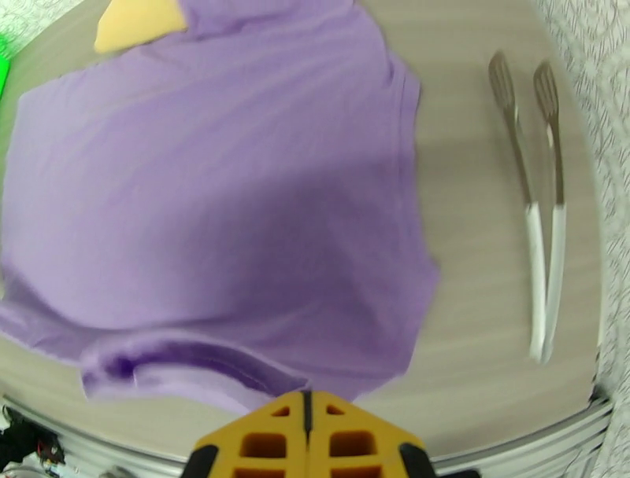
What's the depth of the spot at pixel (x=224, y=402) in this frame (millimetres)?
283 millimeters

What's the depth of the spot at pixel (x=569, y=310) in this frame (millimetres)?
245 millimeters

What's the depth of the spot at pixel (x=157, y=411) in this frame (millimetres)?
294 millimeters

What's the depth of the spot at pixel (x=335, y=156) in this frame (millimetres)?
276 millimeters

